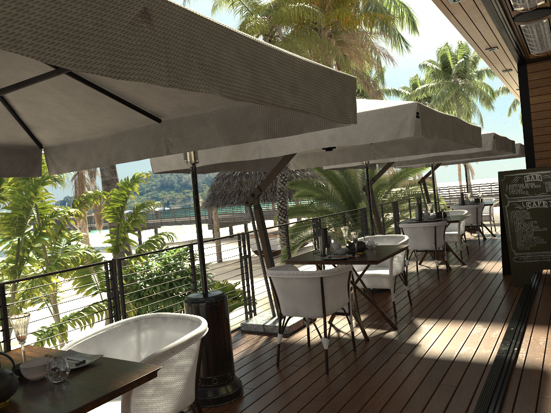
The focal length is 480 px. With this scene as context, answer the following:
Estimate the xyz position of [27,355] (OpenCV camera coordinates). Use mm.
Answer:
(-1152, 734, 2217)

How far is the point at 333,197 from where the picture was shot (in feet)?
44.2

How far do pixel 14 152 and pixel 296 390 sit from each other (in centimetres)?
253

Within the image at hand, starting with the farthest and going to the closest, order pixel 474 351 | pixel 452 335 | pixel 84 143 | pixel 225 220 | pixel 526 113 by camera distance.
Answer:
1. pixel 225 220
2. pixel 526 113
3. pixel 452 335
4. pixel 474 351
5. pixel 84 143

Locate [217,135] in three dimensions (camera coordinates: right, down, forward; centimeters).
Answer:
(-31, -33, 255)

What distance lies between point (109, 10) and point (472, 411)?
2.88m

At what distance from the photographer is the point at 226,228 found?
189 ft

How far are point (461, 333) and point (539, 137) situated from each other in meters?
4.17

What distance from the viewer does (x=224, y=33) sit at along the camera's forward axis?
132cm

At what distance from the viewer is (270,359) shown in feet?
13.2

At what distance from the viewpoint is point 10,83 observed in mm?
2426

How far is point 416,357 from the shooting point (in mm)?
3747

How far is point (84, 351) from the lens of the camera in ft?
7.84

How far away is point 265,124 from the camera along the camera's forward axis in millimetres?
2390

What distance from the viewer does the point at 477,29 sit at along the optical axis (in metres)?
5.28

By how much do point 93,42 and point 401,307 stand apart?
490 cm

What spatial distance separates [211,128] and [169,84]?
147 centimetres

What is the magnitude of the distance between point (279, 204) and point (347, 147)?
342 inches

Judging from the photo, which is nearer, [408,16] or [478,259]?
[478,259]

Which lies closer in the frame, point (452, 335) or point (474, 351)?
point (474, 351)

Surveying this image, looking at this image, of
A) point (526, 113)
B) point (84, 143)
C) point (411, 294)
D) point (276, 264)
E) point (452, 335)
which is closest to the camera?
point (84, 143)

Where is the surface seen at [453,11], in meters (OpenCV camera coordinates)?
(1.72, -1.80, 4.61)

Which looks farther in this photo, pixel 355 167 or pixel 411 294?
pixel 355 167
